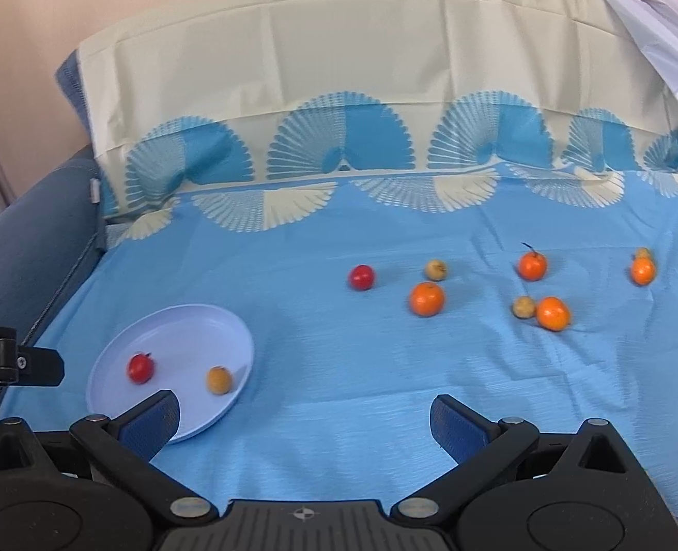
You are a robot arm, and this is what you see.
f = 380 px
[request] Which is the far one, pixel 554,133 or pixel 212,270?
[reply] pixel 554,133
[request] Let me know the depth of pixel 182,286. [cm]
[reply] 51.4
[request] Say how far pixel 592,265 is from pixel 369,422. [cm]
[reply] 38.1
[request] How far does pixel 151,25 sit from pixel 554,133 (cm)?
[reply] 78.9
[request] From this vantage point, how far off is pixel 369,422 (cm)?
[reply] 32.5
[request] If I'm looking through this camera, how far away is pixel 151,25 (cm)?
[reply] 54.8
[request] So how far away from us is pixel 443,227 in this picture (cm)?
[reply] 55.4
